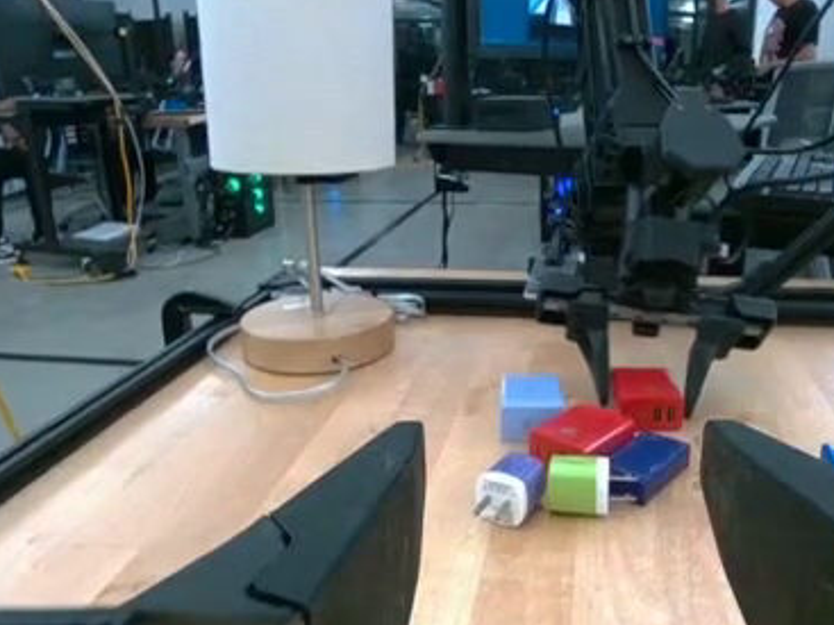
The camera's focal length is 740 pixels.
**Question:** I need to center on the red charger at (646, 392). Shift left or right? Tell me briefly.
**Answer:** I'd say right.

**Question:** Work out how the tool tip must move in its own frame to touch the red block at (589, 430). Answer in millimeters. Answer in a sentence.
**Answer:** The gripper should go 50 millimetres to the right, 171 millimetres down and 317 millimetres forward.

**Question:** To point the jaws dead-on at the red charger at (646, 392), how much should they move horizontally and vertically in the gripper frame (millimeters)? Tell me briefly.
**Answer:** It's 101 millimetres to the right and 180 millimetres down.

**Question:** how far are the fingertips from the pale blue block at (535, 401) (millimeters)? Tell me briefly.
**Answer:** About 405 millimetres straight-line.

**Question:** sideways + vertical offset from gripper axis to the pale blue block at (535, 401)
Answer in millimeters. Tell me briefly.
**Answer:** Move 18 millimetres to the right and 174 millimetres down.

